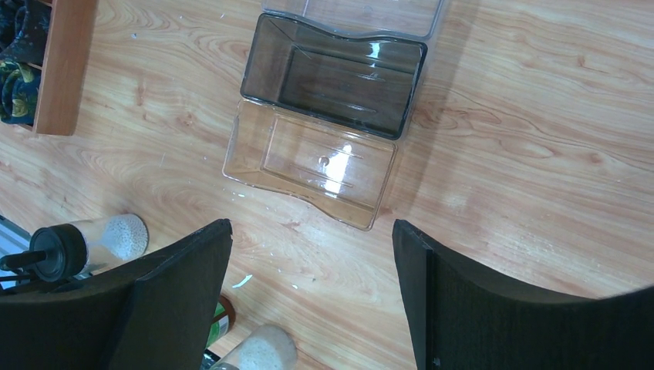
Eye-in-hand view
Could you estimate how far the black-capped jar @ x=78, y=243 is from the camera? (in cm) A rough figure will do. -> 37
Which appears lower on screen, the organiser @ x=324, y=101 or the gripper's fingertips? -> the gripper's fingertips
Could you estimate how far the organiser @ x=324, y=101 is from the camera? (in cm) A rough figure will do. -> 36
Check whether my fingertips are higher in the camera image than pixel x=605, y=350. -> yes
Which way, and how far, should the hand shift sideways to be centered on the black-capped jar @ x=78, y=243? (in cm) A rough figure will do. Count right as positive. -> -27
